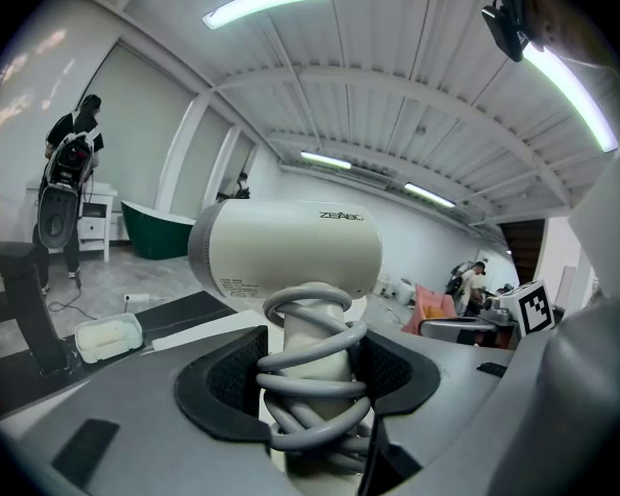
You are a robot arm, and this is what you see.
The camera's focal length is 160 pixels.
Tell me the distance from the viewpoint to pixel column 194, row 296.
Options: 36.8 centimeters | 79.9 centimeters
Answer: 36.8 centimeters
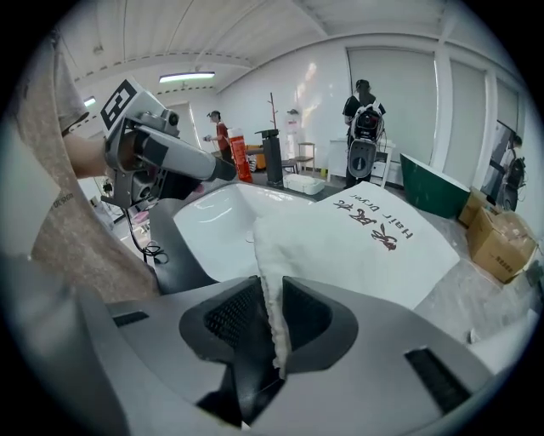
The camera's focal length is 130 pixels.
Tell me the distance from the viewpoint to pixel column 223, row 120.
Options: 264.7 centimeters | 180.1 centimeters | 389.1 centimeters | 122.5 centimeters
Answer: 389.1 centimeters
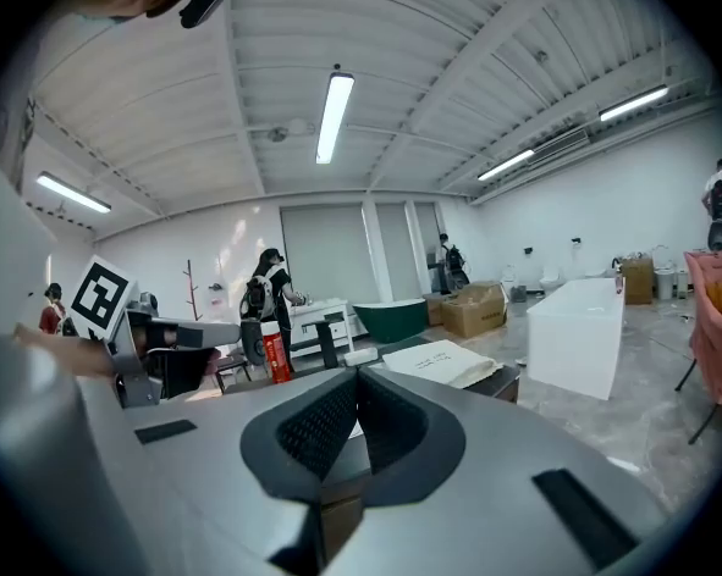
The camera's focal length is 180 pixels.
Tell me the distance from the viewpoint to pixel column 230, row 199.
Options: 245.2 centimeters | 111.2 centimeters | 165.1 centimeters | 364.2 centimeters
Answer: 245.2 centimeters
